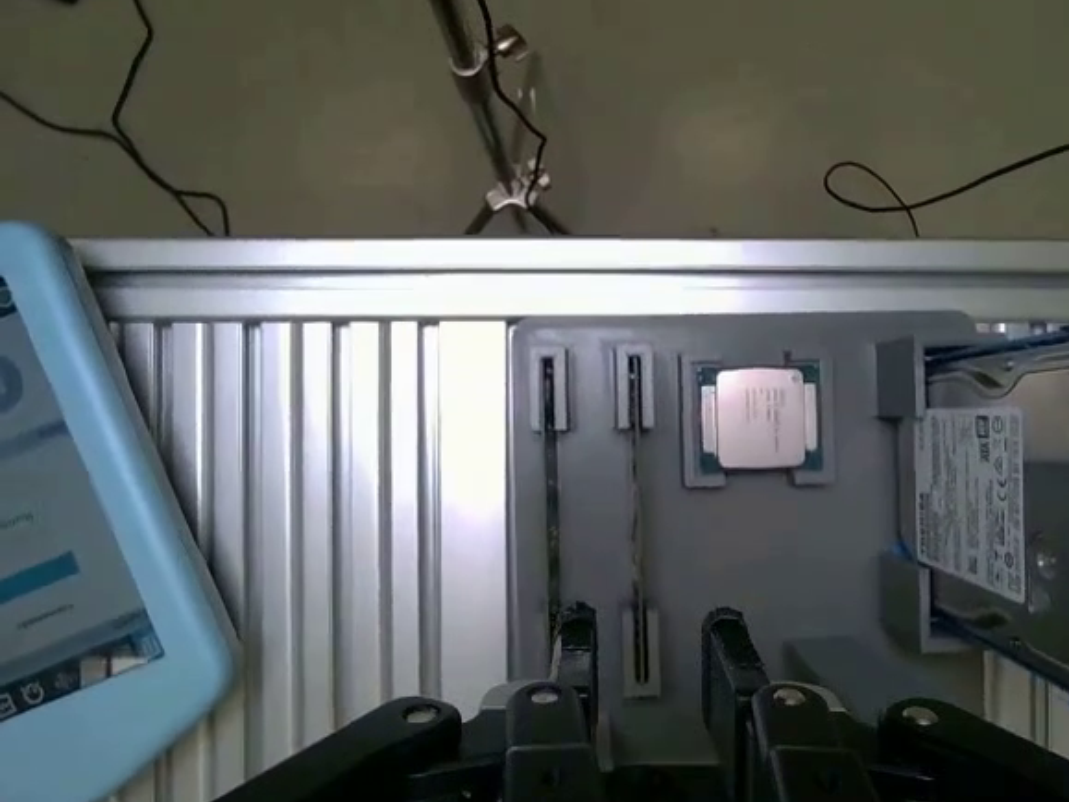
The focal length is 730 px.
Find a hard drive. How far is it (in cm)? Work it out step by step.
Position in the image: (1044, 459)
Edges: (1037, 343), (1041, 674)
Size in pixels = √((1041 - 1037)² + (674 - 343)²) = 331 px
True size ≈ 10.0 cm
Depth = focal length × true size / size in pixels = 730 × 10.0 / 331 = 22.1 cm
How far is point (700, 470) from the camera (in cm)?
31.0
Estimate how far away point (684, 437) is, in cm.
31.0
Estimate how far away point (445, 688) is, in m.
0.325
